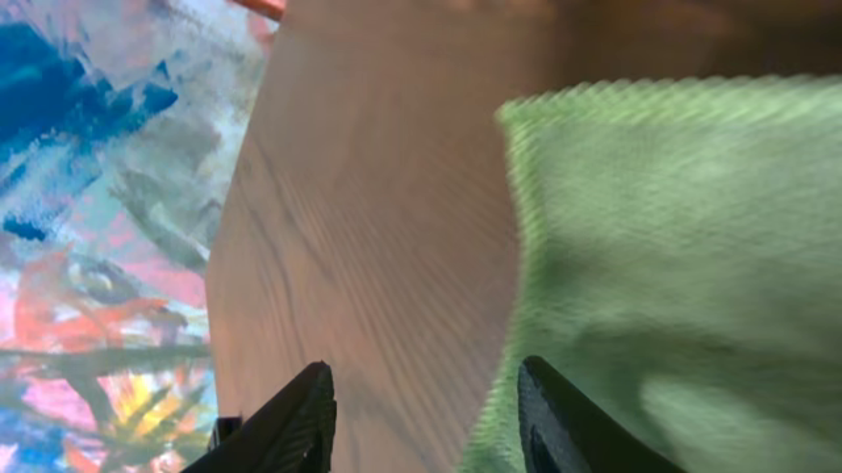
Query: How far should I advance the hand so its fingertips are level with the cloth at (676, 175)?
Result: approx. 27 millimetres
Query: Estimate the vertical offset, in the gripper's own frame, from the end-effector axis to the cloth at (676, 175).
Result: 42 millimetres up
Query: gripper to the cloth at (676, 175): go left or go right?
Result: right
